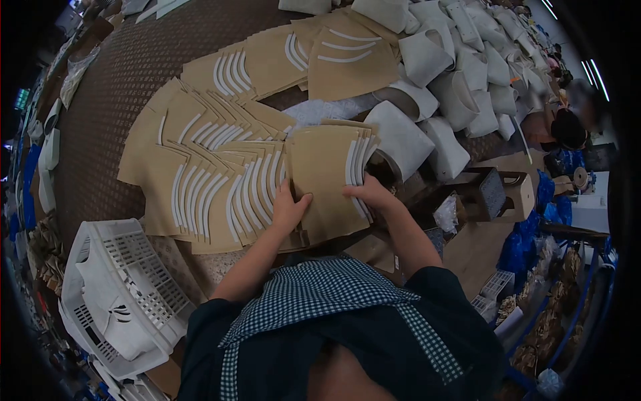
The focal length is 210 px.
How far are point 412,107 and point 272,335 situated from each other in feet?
2.298

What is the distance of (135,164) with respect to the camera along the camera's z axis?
486 millimetres

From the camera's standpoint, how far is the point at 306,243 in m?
0.499

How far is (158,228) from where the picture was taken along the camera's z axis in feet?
1.595

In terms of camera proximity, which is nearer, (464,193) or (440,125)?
(440,125)

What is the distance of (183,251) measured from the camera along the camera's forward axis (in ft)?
1.640

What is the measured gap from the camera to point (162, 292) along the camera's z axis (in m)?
0.422

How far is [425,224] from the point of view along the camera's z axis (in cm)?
99.5

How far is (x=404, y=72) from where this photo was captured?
479mm

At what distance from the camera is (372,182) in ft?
1.491

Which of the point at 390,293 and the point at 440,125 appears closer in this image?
the point at 390,293

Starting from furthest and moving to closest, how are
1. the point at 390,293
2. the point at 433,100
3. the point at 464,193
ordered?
the point at 464,193
the point at 433,100
the point at 390,293

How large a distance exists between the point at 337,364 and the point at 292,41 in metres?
0.778

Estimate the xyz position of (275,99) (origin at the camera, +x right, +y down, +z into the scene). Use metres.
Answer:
(-0.111, -0.295, 0.540)

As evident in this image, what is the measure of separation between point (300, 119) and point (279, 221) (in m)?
0.301

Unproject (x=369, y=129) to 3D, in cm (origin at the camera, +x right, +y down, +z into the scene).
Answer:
(13.2, -16.4, 44.6)

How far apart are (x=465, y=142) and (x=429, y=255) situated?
1.768 ft

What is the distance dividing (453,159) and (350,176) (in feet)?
1.137

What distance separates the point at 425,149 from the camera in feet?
1.619

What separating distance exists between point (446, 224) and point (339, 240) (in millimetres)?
868

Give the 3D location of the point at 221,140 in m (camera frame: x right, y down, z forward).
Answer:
(-0.259, -0.168, 0.519)

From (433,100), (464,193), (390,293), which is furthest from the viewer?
(464,193)

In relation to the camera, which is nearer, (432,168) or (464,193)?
(432,168)
